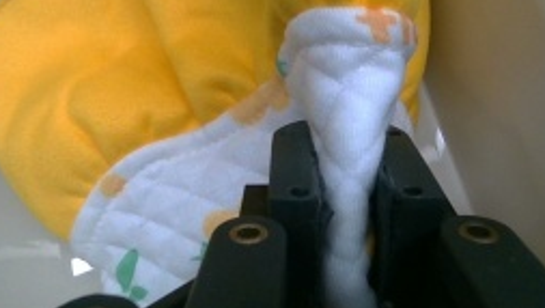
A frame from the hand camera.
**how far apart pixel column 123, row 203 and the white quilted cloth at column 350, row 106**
2.7 inches.

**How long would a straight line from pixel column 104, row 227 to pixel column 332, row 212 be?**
2.7 inches.

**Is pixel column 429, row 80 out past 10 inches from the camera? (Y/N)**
N.

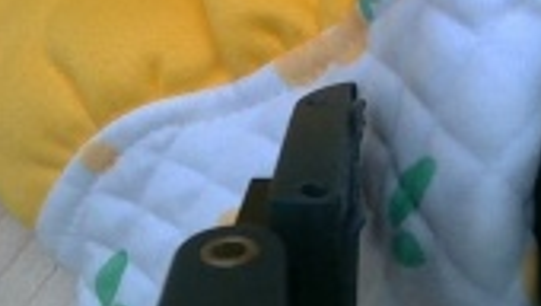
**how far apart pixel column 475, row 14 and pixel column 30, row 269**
4.8 inches.

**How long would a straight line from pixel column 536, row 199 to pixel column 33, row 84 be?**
4.1 inches.

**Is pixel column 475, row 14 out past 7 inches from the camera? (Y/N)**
N.

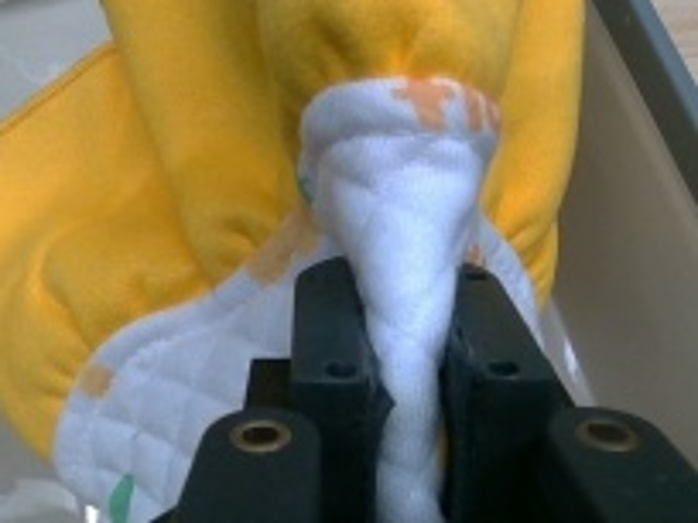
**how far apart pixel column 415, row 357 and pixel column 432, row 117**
1.2 inches.

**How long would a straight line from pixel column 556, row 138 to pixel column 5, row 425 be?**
6.6 inches.

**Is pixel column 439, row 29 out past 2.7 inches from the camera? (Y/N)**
Y.

